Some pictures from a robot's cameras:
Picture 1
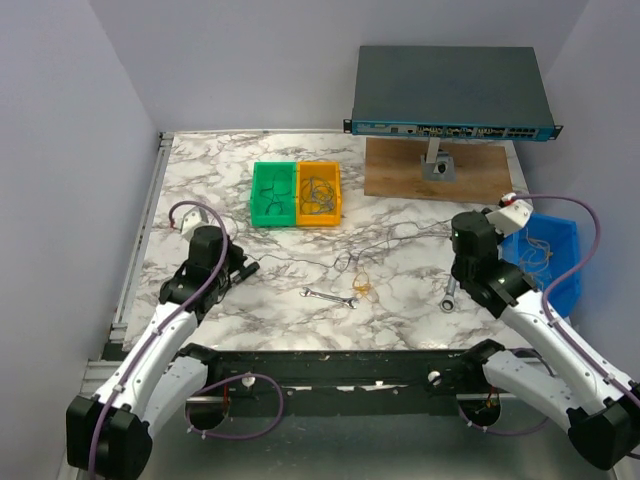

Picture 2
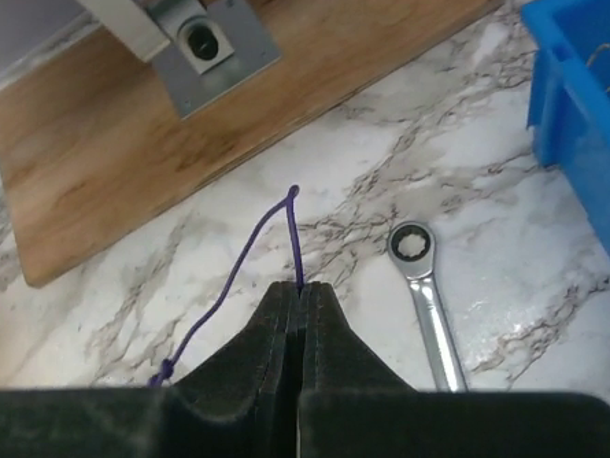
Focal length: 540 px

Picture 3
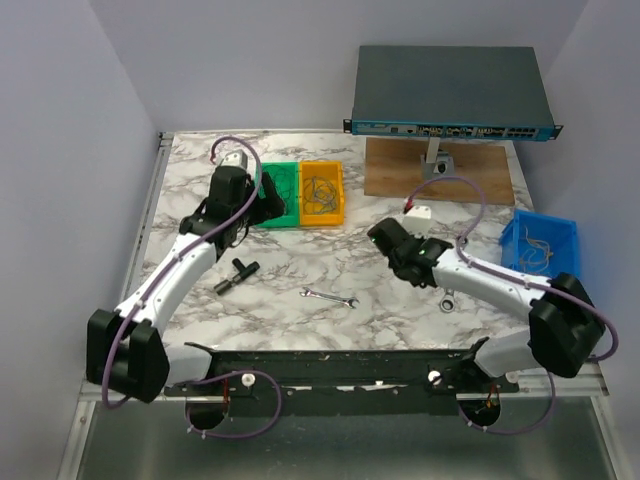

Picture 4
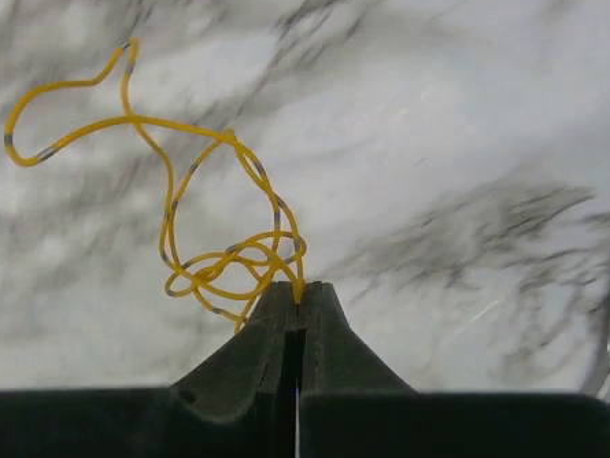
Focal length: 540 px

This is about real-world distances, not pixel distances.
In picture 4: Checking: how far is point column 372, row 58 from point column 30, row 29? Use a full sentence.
Point column 372, row 58 and point column 30, row 29 sit about 0.135 m from each other.
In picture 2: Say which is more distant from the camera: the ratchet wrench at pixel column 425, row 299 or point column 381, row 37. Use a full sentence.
Of the two, the ratchet wrench at pixel column 425, row 299 and point column 381, row 37, the farther is point column 381, row 37.
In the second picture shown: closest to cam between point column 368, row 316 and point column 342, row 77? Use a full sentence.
Between point column 368, row 316 and point column 342, row 77, the one that comes first in depth is point column 368, row 316.
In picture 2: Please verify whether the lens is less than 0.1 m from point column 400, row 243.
no
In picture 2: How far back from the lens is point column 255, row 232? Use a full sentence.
Point column 255, row 232 has a depth from the camera of 0.403 m.
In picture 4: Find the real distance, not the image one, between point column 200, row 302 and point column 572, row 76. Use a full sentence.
The distance of point column 200, row 302 from point column 572, row 76 is about 0.179 m.
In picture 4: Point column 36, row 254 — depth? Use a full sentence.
The camera's distance to point column 36, row 254 comes out to 0.218 m.
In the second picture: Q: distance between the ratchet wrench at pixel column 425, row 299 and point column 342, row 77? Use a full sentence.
The distance separating the ratchet wrench at pixel column 425, row 299 and point column 342, row 77 is roughly 0.187 m.
